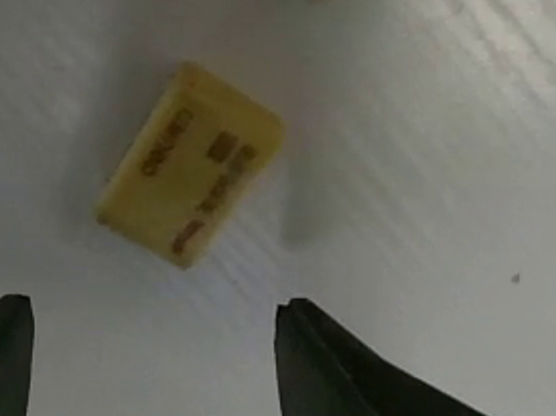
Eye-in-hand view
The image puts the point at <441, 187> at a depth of 155 millimetres.
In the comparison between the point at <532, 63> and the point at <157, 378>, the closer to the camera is the point at <532, 63>.
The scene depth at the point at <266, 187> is 155 millimetres.
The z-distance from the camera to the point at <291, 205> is 157 millimetres.
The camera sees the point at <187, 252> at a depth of 148 millimetres.
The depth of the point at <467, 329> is 171 millimetres.
